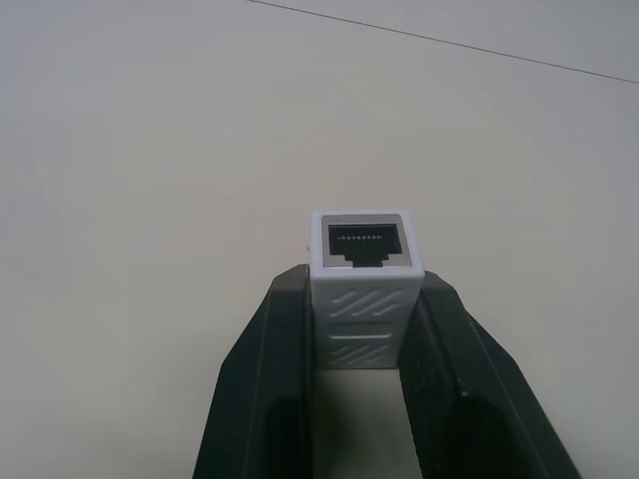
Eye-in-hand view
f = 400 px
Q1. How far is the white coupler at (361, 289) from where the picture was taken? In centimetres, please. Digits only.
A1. 7.3

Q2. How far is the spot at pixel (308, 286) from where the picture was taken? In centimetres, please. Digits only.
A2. 7.8

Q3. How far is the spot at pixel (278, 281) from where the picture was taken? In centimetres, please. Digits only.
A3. 7.9

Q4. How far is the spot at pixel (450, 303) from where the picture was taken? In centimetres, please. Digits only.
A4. 7.3

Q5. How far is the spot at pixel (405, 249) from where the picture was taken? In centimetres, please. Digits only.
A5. 7.3

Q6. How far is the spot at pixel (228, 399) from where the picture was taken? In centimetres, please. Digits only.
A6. 5.9

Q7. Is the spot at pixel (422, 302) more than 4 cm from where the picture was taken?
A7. yes

